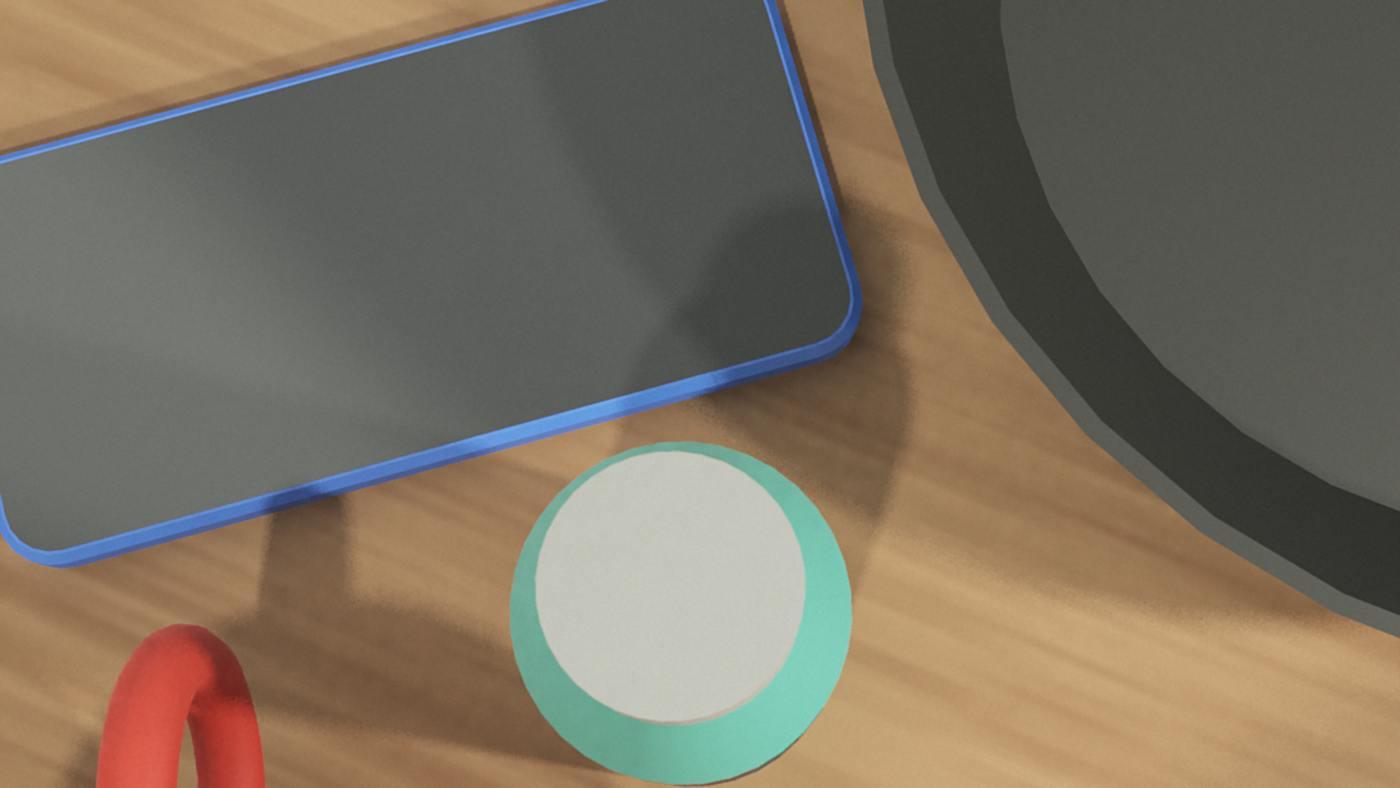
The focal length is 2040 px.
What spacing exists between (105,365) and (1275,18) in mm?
202

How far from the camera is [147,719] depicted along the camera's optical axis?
0.845ft

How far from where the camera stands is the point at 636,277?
0.331 meters

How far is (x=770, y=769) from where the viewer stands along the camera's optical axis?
0.324 meters

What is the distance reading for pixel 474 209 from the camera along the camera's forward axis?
13.17 inches

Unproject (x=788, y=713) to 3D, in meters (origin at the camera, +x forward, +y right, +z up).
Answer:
(0.248, 0.011, -0.039)

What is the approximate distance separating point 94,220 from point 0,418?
3.6 centimetres

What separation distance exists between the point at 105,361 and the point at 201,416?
0.019m

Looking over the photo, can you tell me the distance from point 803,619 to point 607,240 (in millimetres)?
108

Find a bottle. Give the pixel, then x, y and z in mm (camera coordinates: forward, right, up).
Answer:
(681, 613), at (225, -2, -24)

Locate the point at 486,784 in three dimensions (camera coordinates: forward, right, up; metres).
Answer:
(0.325, -0.034, -0.062)

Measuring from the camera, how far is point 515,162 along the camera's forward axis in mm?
336

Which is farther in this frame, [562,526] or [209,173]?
[209,173]

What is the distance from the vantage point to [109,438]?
32.9 centimetres

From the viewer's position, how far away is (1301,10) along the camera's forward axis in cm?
34.2

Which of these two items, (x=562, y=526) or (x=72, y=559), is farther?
(x=72, y=559)

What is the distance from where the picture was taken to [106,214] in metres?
0.336
